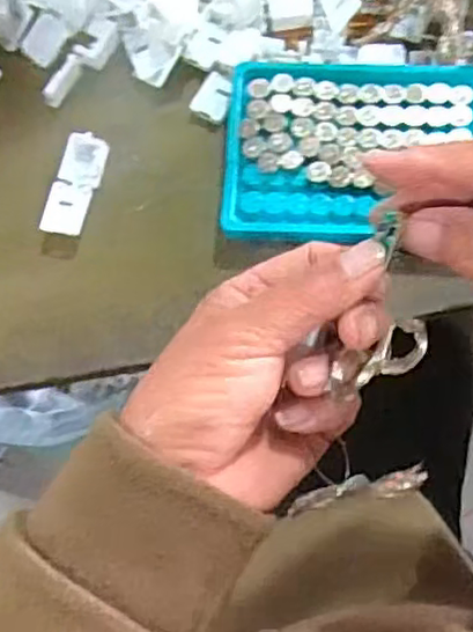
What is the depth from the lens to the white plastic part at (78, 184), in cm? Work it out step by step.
Edge pixels: (91, 132), (55, 234)
Actual size across the line of sight ≈ 5.6 cm
Size in pixels = sqrt((91 - 55)^2 + (234 - 132)^2) = 108 px
Focal length ≈ 740 px
Distance = focal length * actual size / size in pixels = 740 * 5.6 / 108 = 38.4 cm
